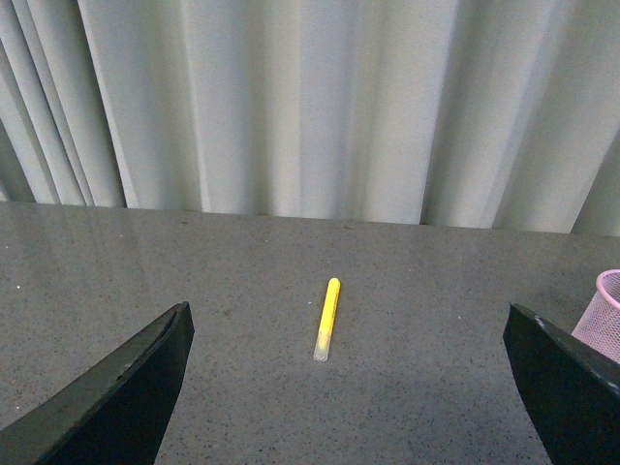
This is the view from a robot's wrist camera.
<question>What's the approach-axis offset to the yellow marker from the fingertips in mm?</question>
<answer>277 millimeters</answer>
<question>how much further does the gripper need to advance to be level with the pink cup
I need it in mm.</question>
<answer>226 millimeters</answer>
<question>Which way is the pink cup, left or right of the gripper jaws?</question>
<answer>Right</answer>
